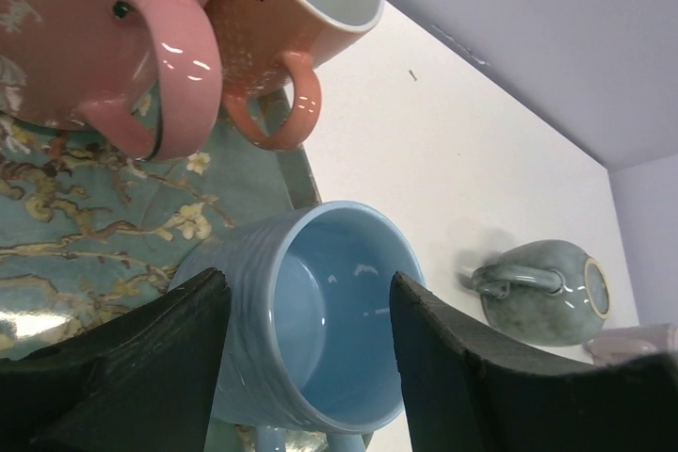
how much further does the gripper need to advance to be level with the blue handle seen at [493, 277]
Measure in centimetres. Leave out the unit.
10.1
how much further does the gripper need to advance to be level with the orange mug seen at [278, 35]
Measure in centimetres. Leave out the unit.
8.7
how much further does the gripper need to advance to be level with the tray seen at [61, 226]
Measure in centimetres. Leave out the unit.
3.0
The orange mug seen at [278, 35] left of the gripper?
yes
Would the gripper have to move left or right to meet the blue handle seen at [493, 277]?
right
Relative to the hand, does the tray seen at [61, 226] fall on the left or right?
left
